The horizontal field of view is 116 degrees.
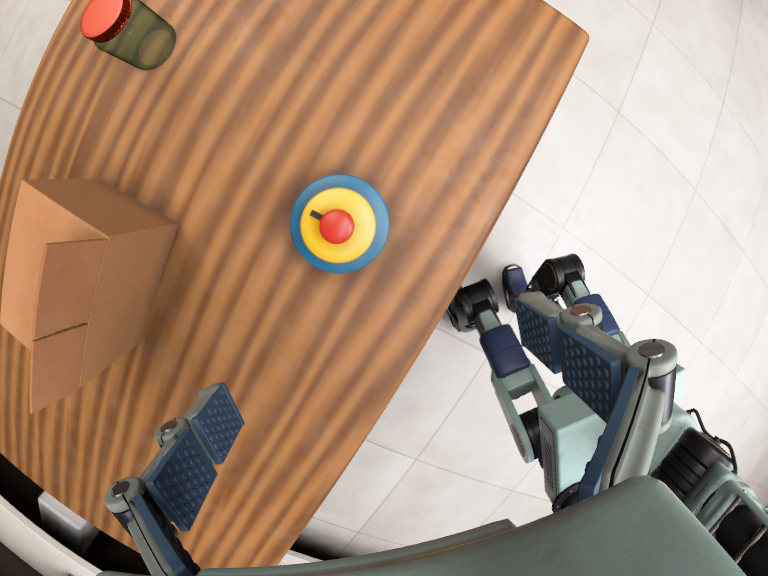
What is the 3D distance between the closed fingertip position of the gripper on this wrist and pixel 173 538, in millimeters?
109

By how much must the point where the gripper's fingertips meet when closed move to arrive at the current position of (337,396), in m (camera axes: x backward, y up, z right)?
(-0.415, -0.137, -0.068)

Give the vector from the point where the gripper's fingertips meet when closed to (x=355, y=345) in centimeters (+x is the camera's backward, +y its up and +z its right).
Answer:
(-39.6, -5.1, -3.7)

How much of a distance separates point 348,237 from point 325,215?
0.038 meters

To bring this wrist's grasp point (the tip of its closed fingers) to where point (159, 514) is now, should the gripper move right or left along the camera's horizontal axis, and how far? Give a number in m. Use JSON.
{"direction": "left", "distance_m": 0.069}

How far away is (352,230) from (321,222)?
0.038m

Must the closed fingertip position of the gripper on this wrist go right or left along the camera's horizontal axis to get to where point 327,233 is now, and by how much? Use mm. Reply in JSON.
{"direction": "left", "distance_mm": 61}

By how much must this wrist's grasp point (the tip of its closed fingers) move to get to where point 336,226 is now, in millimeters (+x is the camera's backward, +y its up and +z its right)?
(-272, 108, -50)

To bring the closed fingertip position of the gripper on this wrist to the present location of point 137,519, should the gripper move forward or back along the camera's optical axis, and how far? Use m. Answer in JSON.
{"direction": "back", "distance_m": 0.090}

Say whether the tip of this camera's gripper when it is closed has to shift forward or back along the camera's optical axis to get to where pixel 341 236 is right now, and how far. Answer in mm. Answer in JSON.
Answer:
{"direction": "forward", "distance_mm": 275}

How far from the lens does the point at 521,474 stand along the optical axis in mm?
1681

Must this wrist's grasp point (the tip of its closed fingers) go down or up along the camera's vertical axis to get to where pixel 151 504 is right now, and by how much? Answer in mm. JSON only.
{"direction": "down", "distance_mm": 36}

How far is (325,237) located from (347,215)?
37 millimetres

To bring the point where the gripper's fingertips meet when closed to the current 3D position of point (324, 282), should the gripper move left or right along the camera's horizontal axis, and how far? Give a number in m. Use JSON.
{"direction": "left", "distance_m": 0.080}

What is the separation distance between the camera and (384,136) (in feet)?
1.619

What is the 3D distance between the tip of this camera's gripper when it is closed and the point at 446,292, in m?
0.396

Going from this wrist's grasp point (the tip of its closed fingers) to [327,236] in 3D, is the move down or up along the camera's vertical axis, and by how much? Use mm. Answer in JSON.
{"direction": "up", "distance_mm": 96}

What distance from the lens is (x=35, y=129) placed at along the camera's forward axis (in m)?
0.442

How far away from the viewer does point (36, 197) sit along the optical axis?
31.2cm

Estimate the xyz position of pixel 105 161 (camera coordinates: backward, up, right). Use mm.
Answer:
(-473, 205, -451)
